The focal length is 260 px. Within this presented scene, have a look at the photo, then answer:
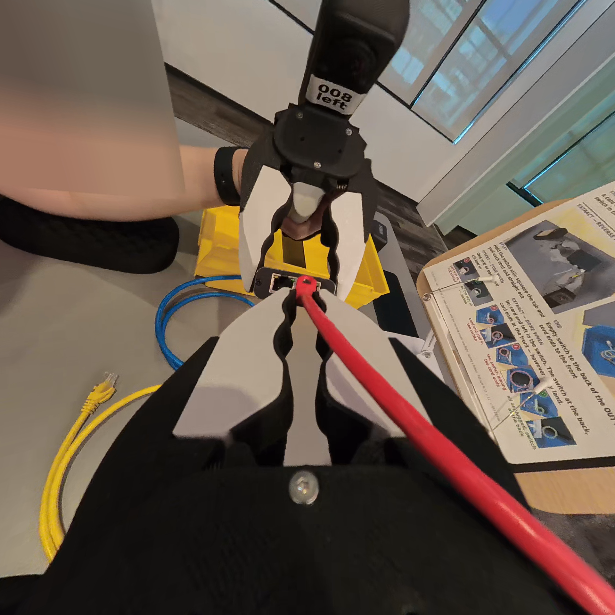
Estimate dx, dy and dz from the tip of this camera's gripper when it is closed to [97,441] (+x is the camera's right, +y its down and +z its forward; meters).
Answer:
(-0.195, 0.132, 0.097)

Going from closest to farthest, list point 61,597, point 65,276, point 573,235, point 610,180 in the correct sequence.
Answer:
point 61,597
point 65,276
point 573,235
point 610,180

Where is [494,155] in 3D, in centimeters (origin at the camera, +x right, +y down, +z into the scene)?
(193.2, -157.7, 267.2)

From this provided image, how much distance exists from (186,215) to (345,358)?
1.504 ft

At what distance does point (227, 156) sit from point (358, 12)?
0.192 meters

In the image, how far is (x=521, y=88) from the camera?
2472 millimetres

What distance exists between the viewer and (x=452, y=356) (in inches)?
13.58

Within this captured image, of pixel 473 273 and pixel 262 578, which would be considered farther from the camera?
pixel 473 273

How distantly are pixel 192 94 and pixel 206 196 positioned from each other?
259.9 cm

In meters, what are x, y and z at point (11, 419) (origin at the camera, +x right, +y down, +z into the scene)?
(-0.256, 0.097, 0.223)

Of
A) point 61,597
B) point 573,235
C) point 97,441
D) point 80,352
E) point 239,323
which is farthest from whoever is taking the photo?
point 573,235

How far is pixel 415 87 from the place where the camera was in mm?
2442

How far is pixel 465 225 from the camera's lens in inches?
150.42

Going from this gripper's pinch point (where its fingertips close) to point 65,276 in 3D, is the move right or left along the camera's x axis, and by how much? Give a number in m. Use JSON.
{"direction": "left", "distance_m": 0.283}

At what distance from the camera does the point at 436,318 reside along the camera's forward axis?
14.87 inches

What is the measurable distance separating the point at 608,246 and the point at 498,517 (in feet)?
1.367

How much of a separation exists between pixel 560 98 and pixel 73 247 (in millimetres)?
3608

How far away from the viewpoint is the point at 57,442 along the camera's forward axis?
22.9 cm

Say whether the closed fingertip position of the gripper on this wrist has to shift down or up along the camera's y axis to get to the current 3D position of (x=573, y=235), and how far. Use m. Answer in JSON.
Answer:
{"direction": "up", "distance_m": 0.083}

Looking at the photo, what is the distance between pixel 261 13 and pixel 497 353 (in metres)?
2.824

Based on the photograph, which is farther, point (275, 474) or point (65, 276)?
point (65, 276)

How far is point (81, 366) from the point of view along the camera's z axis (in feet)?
0.871

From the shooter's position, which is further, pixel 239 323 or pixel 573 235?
pixel 573 235

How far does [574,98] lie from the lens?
2381 mm

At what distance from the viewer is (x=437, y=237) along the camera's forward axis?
327.2 centimetres

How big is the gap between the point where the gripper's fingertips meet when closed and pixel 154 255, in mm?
299

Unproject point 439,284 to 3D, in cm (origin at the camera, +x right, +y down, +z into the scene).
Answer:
(20.7, -3.5, 40.5)
